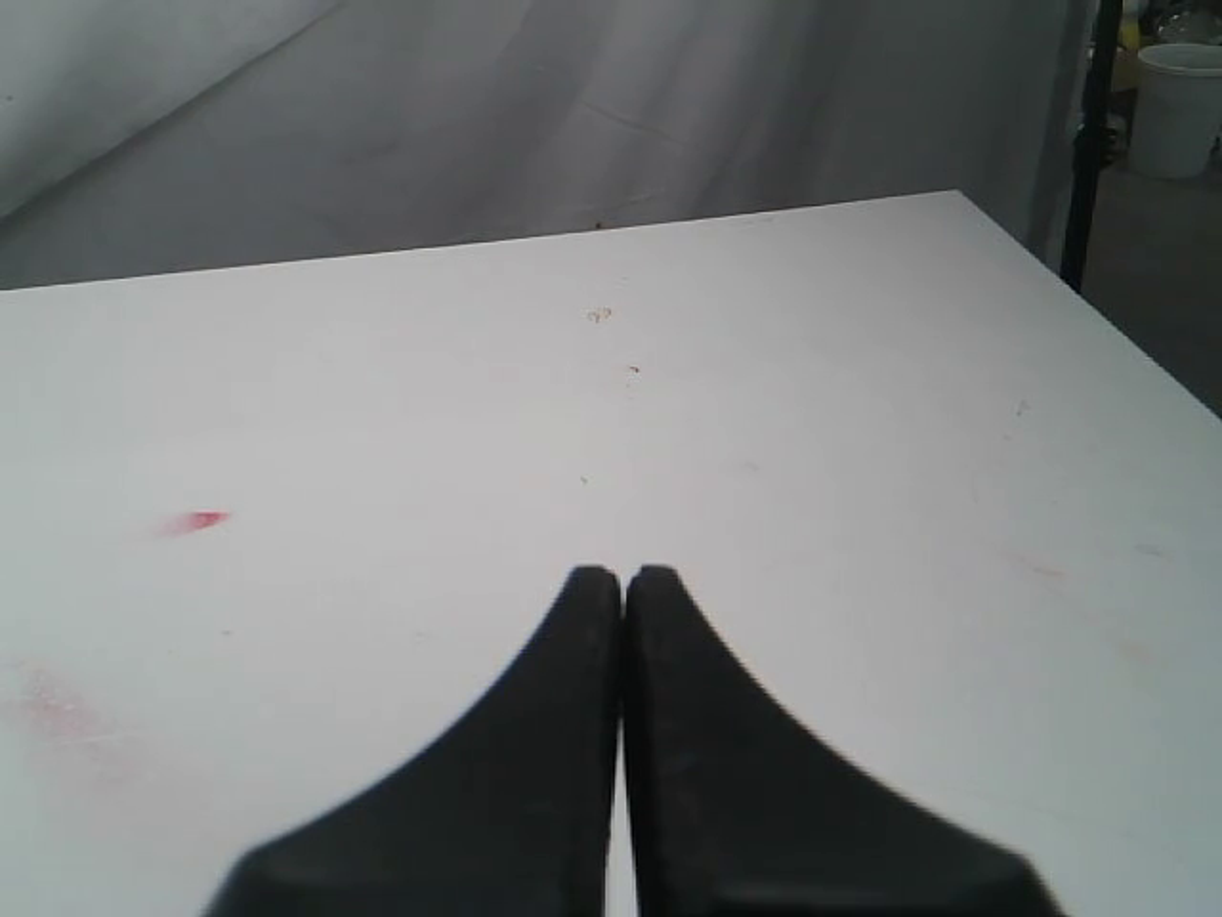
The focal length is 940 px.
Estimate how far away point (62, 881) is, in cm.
28.8
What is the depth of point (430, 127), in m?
0.920
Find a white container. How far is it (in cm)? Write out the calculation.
Location: (1177, 125)
Opposite edges: (1171, 176), (1184, 45)
Size in pixels = √((1184 - 1171)² + (176 - 45)²) = 132 px
True size ≈ 33.9 cm
Distance from the camera = focal length × true size / size in pixels = 940 × 33.9 / 132 = 241.4 cm
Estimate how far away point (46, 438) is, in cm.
49.6
